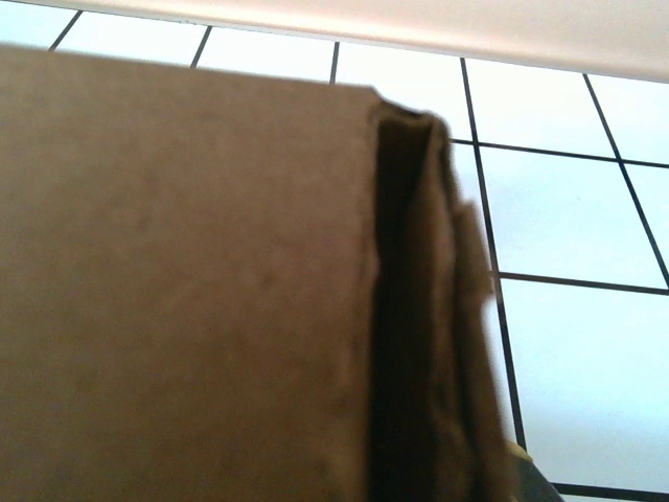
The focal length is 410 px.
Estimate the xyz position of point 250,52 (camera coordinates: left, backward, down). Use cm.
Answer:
(6.2, -30.4, -15.0)

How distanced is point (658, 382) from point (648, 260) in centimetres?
7.3

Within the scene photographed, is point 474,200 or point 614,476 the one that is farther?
point 474,200

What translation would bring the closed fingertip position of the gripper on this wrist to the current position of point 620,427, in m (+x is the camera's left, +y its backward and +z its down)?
(-0.127, -0.091, 0.043)

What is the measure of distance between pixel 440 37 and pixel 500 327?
260mm

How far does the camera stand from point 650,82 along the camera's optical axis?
328 millimetres

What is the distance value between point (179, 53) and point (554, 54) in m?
0.304

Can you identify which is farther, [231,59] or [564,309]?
[231,59]

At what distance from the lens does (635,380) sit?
196mm

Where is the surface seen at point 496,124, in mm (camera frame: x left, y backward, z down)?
(-112, -285, -90)

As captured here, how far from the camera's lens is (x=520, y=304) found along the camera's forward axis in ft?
0.696

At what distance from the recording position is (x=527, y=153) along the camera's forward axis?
273 mm

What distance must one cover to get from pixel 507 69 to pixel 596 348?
0.739 ft

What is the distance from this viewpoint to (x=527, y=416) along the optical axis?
183 millimetres

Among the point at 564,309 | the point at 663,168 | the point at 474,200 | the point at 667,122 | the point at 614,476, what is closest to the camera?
the point at 614,476

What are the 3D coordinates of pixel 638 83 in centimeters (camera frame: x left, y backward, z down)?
(-24.2, -32.6, -13.7)

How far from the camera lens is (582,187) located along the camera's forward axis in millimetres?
260

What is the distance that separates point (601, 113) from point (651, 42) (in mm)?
108

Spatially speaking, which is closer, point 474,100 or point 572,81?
point 474,100

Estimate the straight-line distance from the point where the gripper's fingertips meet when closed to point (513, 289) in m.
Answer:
0.155

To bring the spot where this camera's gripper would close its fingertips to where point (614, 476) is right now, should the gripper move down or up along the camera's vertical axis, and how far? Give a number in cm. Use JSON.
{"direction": "down", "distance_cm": 5.9}

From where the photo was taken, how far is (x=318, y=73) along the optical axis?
0.298 metres

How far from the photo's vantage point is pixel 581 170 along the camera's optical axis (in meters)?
0.268

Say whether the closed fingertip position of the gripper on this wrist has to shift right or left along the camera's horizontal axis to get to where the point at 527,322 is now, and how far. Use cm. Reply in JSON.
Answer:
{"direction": "right", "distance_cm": 9.5}

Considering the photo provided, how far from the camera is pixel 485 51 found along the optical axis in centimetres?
34.1

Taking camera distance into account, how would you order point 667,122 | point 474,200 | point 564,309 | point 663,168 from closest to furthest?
point 564,309, point 474,200, point 663,168, point 667,122

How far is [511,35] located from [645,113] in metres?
0.121
